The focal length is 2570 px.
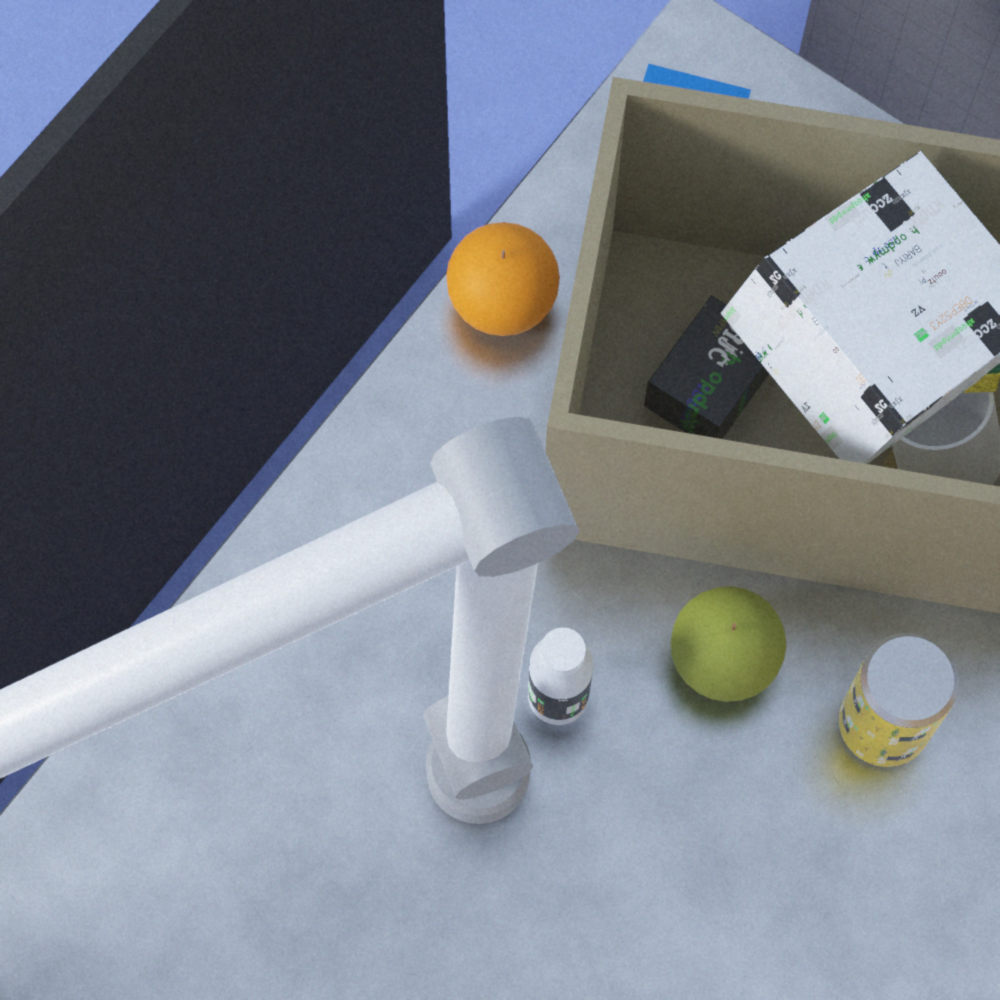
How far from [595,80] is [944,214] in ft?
4.115

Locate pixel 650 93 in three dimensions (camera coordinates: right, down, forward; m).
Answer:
(0.103, -0.277, 1.754)

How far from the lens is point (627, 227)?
1.949m

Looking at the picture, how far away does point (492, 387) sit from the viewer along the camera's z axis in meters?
1.919

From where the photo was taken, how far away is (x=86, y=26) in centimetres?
294.7

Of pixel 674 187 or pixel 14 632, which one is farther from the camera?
pixel 14 632

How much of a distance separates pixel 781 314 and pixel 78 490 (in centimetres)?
85.8

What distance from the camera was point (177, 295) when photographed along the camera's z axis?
88.43 inches

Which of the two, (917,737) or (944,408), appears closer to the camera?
(917,737)

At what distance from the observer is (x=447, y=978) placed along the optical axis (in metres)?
1.775

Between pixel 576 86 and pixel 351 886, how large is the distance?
1362 millimetres

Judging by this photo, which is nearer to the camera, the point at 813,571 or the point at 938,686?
the point at 938,686

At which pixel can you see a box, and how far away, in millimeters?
[705,376], 1867 millimeters

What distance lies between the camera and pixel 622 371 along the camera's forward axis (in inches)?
75.62

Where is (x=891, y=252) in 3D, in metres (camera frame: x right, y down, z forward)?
(0.258, -0.163, 1.699)

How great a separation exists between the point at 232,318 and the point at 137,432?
0.140m

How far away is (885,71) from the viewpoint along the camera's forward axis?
253.1 cm

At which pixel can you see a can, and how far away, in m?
(898, 699), 1.716 m

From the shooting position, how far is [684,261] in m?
1.951
